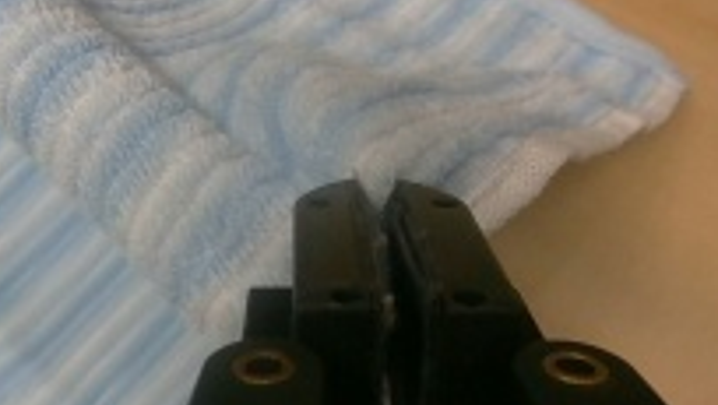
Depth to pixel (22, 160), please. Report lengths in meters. About 0.200 m
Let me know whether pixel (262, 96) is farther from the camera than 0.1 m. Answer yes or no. Yes
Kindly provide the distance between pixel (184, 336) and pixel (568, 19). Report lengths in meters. About 0.146 m
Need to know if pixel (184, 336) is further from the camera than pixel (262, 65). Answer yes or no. No
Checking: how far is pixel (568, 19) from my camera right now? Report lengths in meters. About 0.235 m
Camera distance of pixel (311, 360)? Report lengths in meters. About 0.079 m
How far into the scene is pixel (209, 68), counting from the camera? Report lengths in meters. About 0.215 m
